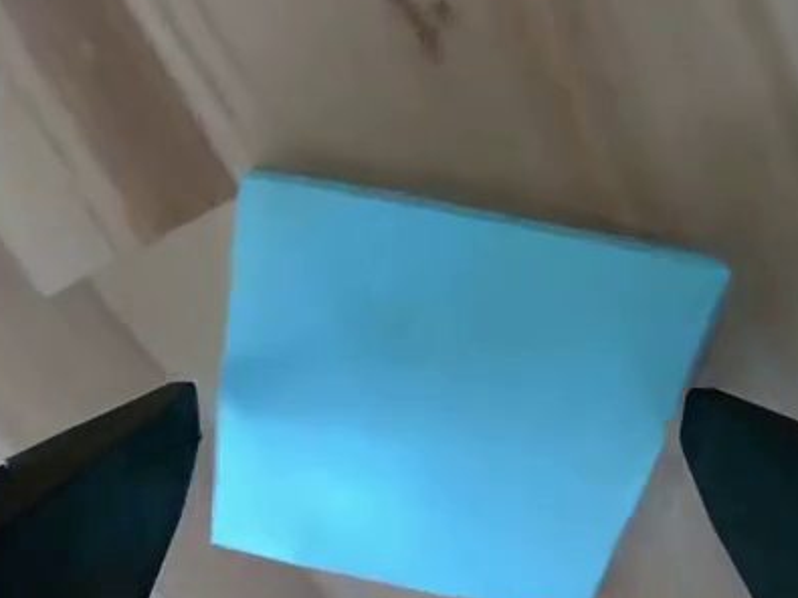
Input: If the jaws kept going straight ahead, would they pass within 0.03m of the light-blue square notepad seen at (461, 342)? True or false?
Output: true
